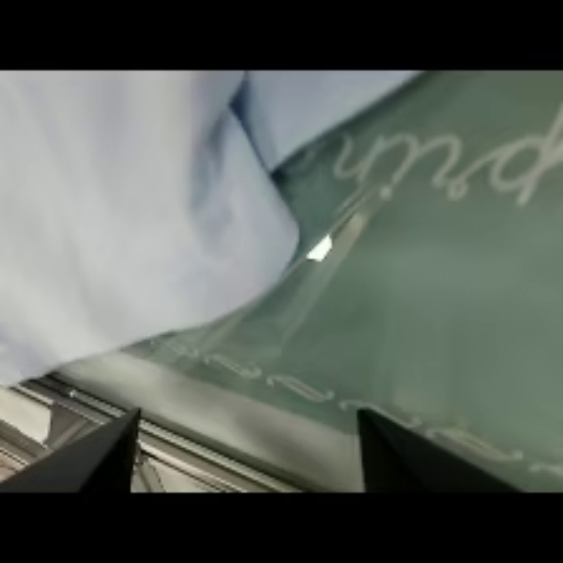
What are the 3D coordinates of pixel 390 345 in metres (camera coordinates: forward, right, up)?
(0.210, 0.053, -0.012)

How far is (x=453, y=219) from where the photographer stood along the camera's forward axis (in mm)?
164

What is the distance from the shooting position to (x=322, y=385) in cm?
24.9

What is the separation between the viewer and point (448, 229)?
0.167 meters

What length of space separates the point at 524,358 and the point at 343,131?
9.0 cm

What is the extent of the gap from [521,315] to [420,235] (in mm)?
38

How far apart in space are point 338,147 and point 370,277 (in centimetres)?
4.7

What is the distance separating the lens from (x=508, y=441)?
8.15 inches

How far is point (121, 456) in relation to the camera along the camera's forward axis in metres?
0.172

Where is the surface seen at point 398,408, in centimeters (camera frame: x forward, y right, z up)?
(23.0, 6.1, -3.8)

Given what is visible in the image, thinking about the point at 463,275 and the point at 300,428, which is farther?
the point at 300,428

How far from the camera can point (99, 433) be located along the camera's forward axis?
16.9 cm

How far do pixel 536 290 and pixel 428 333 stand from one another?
4.0 cm

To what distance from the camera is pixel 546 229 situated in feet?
0.497

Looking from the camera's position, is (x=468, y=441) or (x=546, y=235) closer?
(x=546, y=235)

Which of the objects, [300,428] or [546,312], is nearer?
[546,312]

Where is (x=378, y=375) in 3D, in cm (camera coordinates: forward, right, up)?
(22.4, 5.2, -2.5)

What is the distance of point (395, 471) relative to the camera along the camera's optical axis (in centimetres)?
16.1

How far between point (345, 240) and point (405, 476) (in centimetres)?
7.8

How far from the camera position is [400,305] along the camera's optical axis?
0.195 m

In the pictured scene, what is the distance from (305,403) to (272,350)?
1.25 inches
